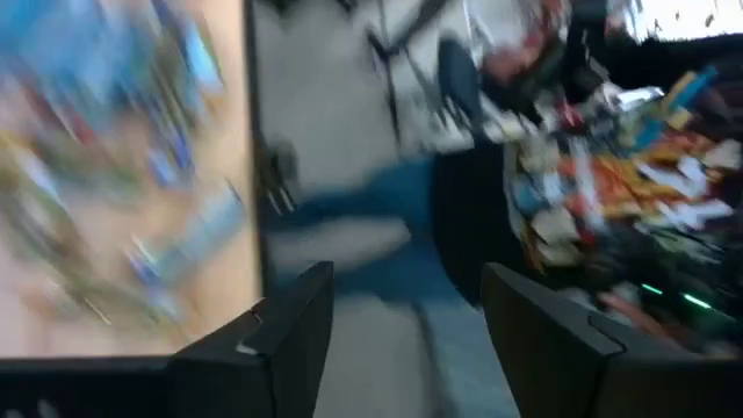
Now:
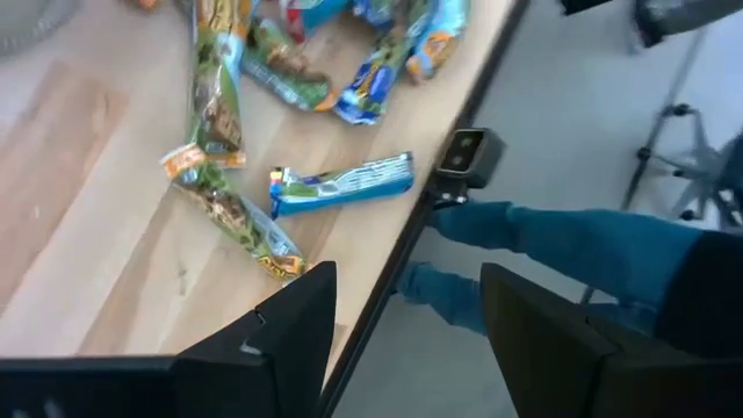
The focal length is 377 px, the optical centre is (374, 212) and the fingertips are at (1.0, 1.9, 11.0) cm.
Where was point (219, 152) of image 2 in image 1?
[71, 259]
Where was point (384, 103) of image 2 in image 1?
[192, 158]
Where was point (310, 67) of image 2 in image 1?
[115, 157]
